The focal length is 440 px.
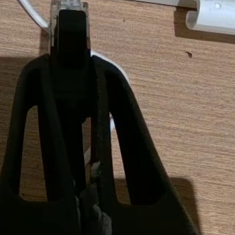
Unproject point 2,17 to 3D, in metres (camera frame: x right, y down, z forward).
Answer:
(-0.051, -0.045, 0.184)

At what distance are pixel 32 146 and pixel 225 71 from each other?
0.098m

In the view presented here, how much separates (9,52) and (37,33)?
0.051 feet

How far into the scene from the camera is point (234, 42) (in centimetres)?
21.4

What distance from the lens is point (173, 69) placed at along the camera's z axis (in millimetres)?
202

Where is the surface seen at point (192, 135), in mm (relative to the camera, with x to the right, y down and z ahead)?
(30, 7, 192)

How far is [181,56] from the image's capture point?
0.673 ft

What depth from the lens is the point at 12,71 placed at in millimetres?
176

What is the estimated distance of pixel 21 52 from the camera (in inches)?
7.08

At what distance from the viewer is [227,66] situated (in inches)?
8.23

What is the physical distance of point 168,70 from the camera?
20.1 cm

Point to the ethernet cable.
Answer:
[70, 3]

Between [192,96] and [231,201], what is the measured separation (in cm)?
4.7

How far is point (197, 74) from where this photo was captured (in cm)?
20.4
